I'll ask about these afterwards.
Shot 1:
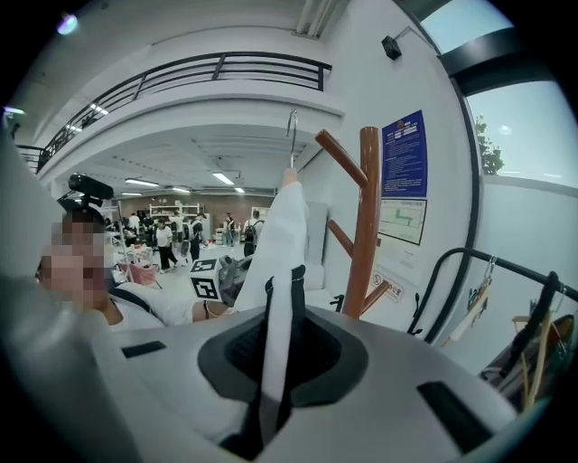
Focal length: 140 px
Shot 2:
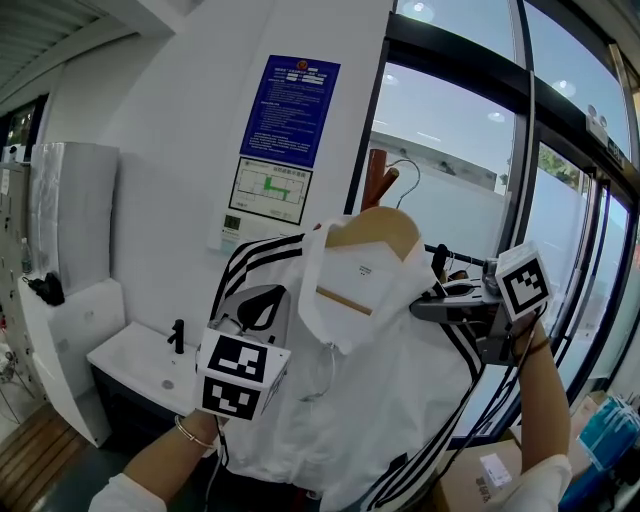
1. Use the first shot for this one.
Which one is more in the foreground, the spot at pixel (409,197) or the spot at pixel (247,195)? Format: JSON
{"estimate": "spot at pixel (409,197)"}
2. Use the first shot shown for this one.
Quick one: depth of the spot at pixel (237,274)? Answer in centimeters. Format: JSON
{"estimate_cm": 26.6}
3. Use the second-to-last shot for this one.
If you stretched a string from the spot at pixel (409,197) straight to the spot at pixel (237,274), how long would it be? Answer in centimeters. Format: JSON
{"estimate_cm": 79.7}
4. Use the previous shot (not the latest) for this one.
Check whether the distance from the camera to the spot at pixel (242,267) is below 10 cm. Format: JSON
{"estimate": false}
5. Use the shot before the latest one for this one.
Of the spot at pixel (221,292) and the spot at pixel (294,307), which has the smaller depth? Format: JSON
{"estimate": "spot at pixel (294,307)"}
